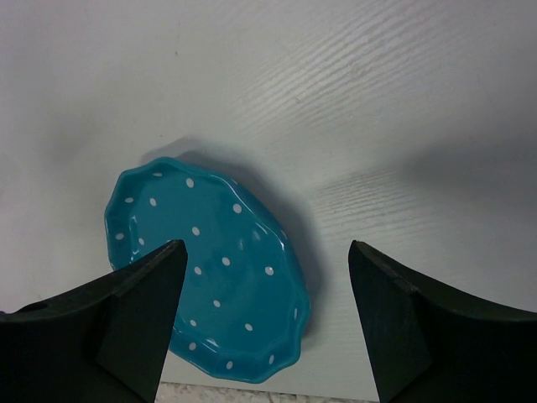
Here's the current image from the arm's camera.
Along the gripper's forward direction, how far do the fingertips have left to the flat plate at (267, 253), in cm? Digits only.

4.1

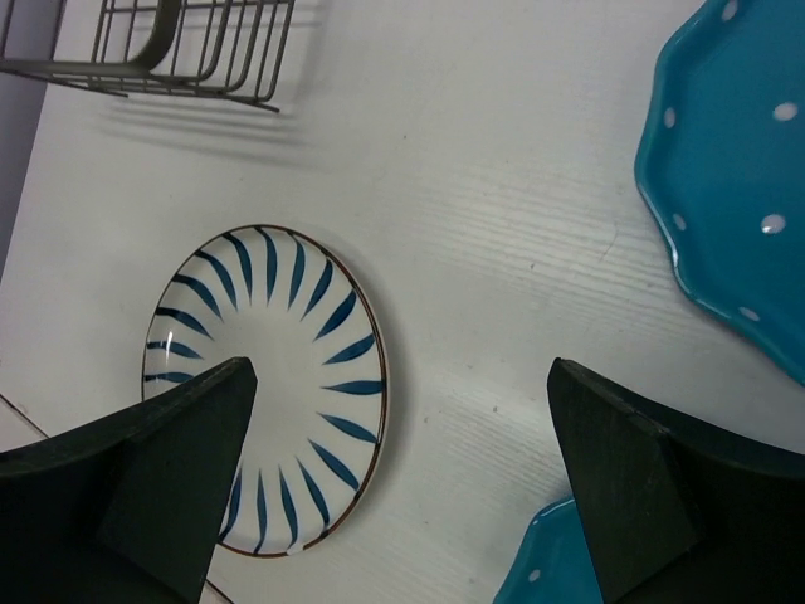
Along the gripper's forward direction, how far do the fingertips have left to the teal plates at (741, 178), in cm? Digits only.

8.6

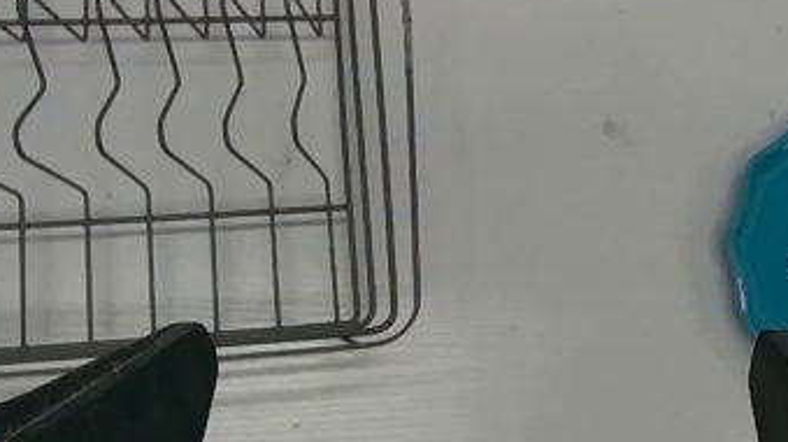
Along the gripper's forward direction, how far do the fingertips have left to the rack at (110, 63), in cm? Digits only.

30.1

